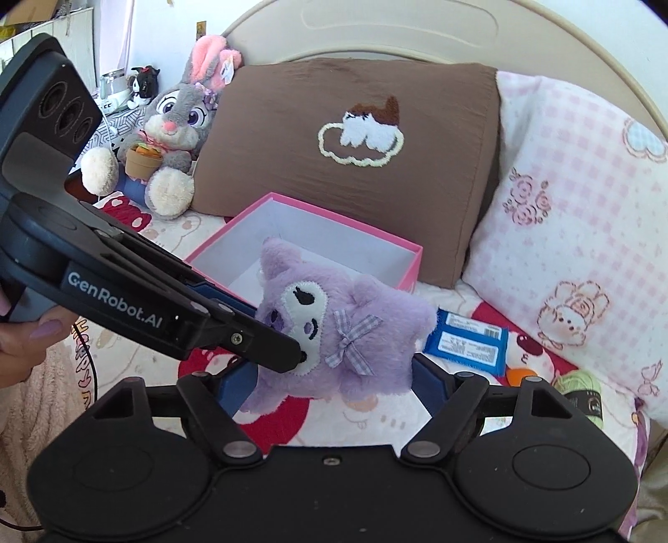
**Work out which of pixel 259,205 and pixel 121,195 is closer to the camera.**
Pixel 259,205

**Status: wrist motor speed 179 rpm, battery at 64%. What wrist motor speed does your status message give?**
179 rpm

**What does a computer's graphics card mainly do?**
It processes and renders images for output to a display.

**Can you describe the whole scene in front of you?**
I see a bed with a brown pillow, a pale patterned pillow and a grey rabbit plush leaning near the headboard. In front of me, a fluffy purple plush is between my gripper's jaws, with an open pink-edged box behind it. A hand at the left is holding another black gripper device.

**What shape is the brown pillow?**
Roughly rectangular

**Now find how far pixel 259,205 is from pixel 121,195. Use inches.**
22.2 inches

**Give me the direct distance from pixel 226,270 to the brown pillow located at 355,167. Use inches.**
10.9 inches

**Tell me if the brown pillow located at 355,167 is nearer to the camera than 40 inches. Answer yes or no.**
Yes

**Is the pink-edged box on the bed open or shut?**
The pink-edged box is open.

